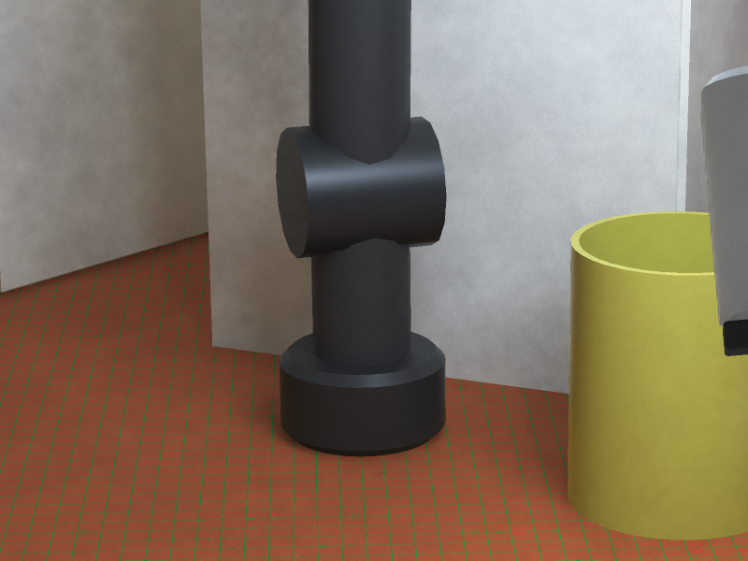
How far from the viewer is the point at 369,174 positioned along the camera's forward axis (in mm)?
948

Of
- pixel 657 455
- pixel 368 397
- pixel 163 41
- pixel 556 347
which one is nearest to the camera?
pixel 657 455

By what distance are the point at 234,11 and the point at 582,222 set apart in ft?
0.586

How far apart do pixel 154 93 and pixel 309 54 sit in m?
0.286

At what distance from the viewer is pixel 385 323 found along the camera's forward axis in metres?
0.973

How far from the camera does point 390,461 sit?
971 millimetres

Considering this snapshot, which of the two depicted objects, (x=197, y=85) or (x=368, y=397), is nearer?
(x=368, y=397)

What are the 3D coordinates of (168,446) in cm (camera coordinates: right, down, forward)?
(-8.4, 6.8, 99.0)

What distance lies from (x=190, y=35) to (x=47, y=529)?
1.285ft

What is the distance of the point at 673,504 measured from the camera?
0.890 meters

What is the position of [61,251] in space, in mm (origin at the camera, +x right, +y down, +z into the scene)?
(-155, -14, 1201)

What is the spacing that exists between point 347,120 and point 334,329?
0.088 metres

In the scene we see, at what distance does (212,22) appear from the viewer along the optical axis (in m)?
1.059

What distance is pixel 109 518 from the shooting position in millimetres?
920

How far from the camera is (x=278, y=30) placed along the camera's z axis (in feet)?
3.437

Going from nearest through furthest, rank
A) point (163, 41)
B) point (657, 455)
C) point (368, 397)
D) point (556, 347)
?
point (657, 455) < point (368, 397) < point (556, 347) < point (163, 41)

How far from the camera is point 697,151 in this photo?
100.8cm

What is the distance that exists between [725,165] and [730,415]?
40.0 centimetres

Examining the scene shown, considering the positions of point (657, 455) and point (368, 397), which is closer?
point (657, 455)

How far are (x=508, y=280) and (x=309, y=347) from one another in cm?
9.7

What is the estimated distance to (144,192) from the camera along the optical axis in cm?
123.3

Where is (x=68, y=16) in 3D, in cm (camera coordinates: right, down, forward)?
(-14.8, -12.8, 117.4)
